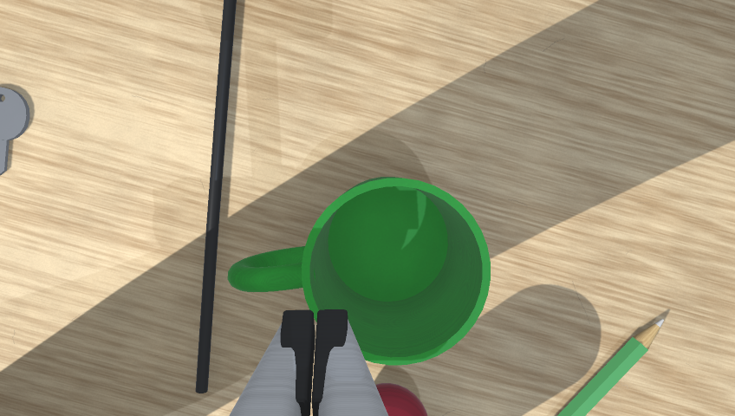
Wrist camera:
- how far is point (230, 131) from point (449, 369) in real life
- 17.2 cm
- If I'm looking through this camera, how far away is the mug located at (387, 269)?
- 27.7 cm
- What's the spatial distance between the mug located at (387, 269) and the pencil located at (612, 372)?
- 12.8 cm
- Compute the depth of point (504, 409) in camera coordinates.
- 28.5 cm
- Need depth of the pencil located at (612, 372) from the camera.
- 27.4 cm
